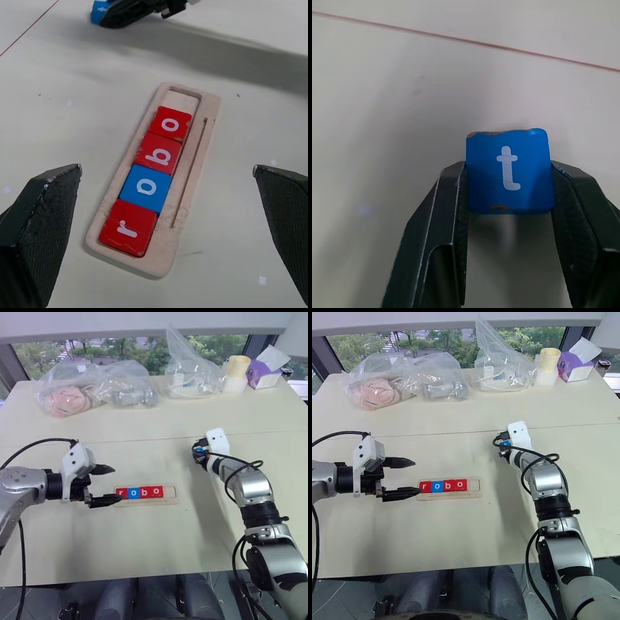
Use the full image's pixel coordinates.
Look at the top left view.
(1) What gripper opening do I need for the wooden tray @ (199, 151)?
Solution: The breadth of the wooden tray @ (199, 151) is about 6.1 centimeters.
